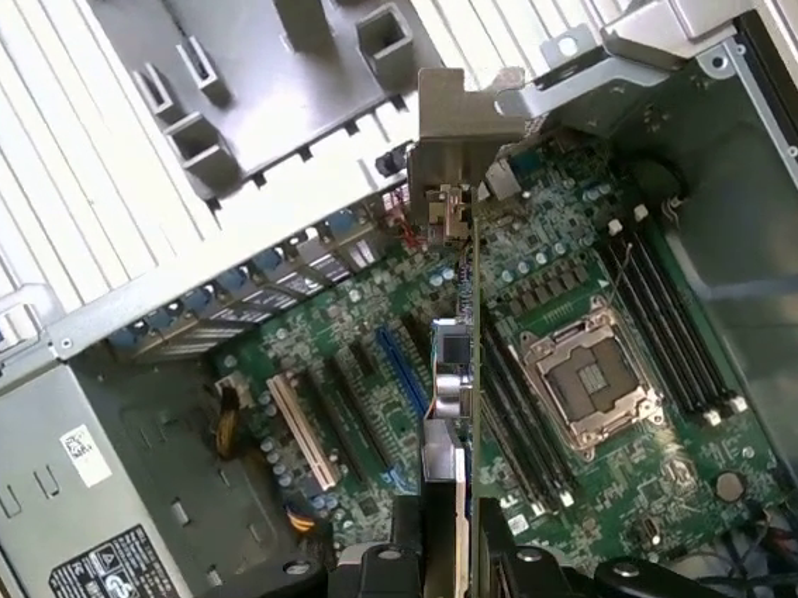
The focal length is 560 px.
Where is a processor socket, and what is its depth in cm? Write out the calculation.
Position in the image: (586, 372)
Opposite edges: (565, 328), (616, 431)
Span in the image = sqrt((616 - 565)^2 + (431 - 328)^2) = 115 px
Actual span ≈ 8.0 cm
Distance = focal length * actual span / span in the image = 560 * 8.0 / 115 = 39.0 cm
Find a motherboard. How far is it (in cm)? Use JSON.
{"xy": [627, 446], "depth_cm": 39.0}
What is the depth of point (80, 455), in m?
0.248
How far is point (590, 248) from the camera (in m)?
0.388
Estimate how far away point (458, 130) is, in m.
0.136
